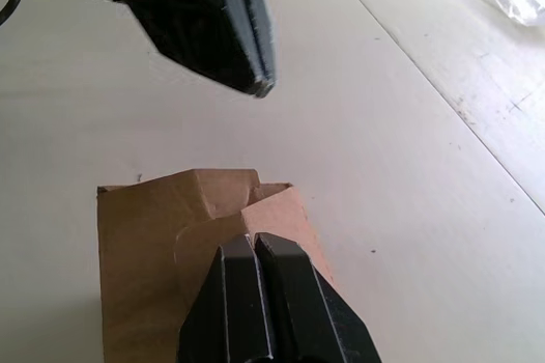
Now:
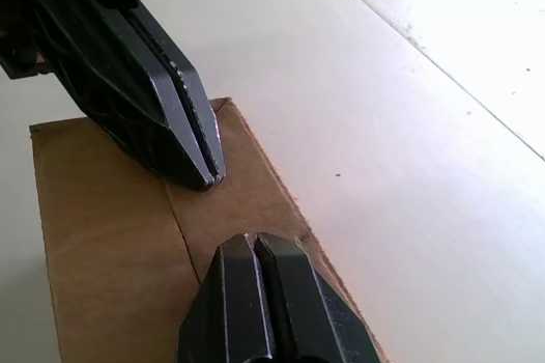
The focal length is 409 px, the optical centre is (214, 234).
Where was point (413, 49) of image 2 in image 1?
[463, 124]
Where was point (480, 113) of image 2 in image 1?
[522, 201]
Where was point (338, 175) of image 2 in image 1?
[376, 249]
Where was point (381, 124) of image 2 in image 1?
[423, 201]
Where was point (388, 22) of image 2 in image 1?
[440, 92]
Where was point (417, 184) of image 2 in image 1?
[452, 268]
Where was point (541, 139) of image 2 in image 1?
out of view
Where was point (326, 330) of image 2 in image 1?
on the gripper
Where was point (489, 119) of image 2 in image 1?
[531, 209]
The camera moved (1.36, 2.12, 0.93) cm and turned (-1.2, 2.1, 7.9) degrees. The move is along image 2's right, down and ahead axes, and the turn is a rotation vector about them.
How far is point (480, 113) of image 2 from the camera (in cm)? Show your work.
Match in image 1: (522, 201)
Lens distortion: too large to triangulate
Depth ≈ 22.9 cm
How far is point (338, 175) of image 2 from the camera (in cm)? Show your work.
Match in image 1: (376, 249)
Lens distortion: small
With the camera's turn undone = (376, 249) rotated by (1.2, -2.1, -7.9) degrees = (359, 219)
Shift in y = 219 - 175 = 44 px
Pixels from centre = 219 - 234 = -15 px
Depth = (focal length · move down - pixels from centre · move ahead) / shift = (409 · 2.12 - (-15) · 0.93) / 44 = (867.08 - (-13.95)) / 44 = 881.03 / 44 = 20.0 cm
